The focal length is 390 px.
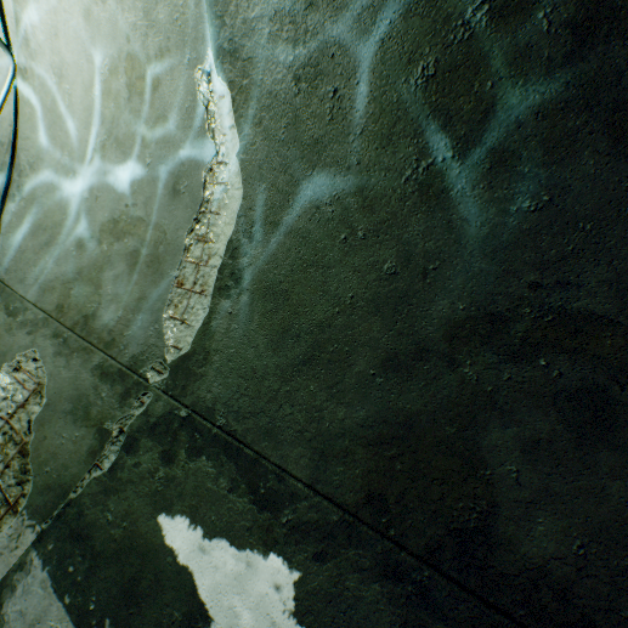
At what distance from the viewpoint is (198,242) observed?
2292 mm

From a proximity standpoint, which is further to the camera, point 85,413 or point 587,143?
point 85,413

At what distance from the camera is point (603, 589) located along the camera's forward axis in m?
1.07

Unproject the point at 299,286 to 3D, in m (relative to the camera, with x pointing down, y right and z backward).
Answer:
(-0.13, -0.07, -1.85)

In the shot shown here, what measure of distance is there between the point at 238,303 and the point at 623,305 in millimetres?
1562

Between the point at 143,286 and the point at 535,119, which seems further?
the point at 143,286

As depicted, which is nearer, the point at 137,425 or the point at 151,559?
the point at 151,559

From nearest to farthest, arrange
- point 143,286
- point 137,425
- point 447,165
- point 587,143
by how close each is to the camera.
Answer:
point 587,143, point 447,165, point 137,425, point 143,286

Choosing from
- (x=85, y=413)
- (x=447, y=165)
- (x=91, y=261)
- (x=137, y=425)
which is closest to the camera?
(x=447, y=165)

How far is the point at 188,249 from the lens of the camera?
2.33 m

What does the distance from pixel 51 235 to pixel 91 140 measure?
84 cm

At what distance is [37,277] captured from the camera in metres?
3.02

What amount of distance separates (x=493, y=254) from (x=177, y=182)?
1875mm

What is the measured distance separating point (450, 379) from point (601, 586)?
0.68 meters

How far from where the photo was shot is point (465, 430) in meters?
1.35

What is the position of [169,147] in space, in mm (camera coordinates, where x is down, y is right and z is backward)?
(-1025, -901, -2400)

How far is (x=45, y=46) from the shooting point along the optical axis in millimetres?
2764

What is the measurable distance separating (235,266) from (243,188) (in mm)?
413

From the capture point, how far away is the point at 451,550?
1252 mm

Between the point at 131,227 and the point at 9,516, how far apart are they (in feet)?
6.14

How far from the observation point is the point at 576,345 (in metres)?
1.24

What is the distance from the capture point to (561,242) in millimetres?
1274

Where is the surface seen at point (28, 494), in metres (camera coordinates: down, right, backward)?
(1.00, -1.58, -2.02)
